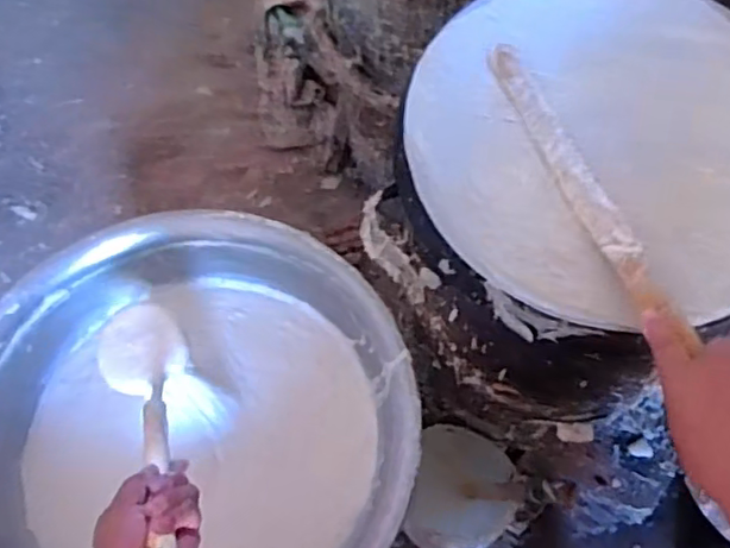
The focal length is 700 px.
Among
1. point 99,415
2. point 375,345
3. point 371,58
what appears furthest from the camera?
point 371,58

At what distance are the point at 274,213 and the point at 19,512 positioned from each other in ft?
2.94

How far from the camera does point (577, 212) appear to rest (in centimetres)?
56.6

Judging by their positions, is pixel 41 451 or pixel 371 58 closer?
pixel 41 451

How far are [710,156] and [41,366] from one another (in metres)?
0.78

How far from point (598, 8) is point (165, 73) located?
133.7 centimetres

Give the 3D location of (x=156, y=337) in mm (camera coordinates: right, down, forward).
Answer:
(-219, 69, 770)

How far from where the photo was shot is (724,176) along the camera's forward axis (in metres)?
0.57

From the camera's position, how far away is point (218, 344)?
2.984 ft

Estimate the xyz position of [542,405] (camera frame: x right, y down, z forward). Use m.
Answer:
(0.202, 0.149, 0.761)

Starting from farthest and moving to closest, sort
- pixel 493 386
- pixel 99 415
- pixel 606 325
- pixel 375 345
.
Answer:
1. pixel 99 415
2. pixel 375 345
3. pixel 493 386
4. pixel 606 325

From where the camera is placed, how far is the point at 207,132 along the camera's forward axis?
1.72 meters

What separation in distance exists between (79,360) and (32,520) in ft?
0.65

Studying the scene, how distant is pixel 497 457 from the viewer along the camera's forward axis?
100.9cm

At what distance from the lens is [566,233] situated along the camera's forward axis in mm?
561

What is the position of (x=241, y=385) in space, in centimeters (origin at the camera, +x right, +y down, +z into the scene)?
(-14.9, 14.1, 88.0)

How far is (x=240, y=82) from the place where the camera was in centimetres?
176.5

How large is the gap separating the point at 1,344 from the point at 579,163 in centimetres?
67.2

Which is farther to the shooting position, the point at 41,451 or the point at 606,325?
the point at 41,451

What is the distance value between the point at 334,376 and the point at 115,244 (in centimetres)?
30.1

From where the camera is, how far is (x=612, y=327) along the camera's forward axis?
0.55 metres

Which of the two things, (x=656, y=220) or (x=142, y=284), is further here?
(x=142, y=284)

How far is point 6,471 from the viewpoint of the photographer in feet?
2.79
